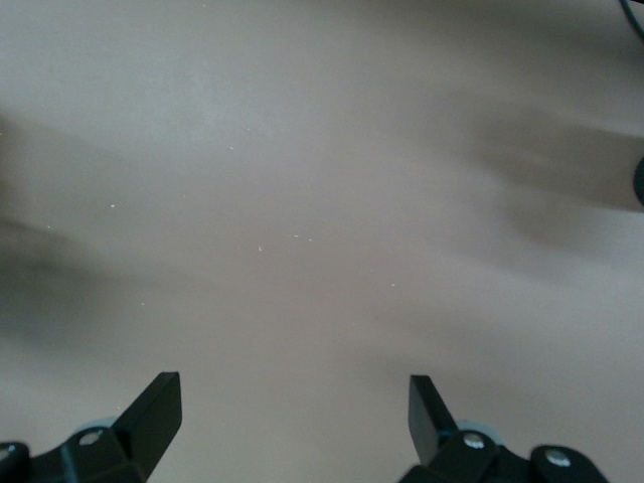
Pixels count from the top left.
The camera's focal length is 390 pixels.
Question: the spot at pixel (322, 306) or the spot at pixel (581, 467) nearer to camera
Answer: That's the spot at pixel (581, 467).

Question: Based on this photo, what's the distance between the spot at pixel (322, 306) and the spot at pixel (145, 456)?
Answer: The distance is about 437 mm.

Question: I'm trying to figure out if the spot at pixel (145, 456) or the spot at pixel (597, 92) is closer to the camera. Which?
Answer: Pretty sure it's the spot at pixel (145, 456).

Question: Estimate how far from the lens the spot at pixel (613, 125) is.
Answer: Close to 504 mm.

